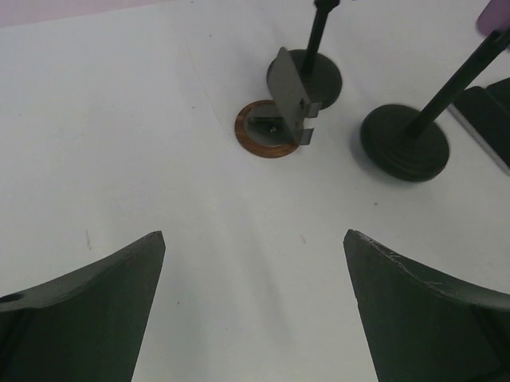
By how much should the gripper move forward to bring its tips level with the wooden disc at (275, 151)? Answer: Roughly 21.5 centimetres
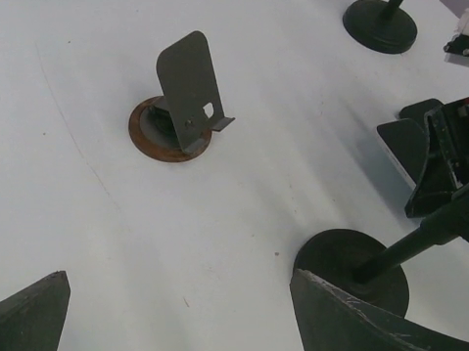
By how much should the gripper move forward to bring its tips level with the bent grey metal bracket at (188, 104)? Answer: Roughly 24.4 centimetres
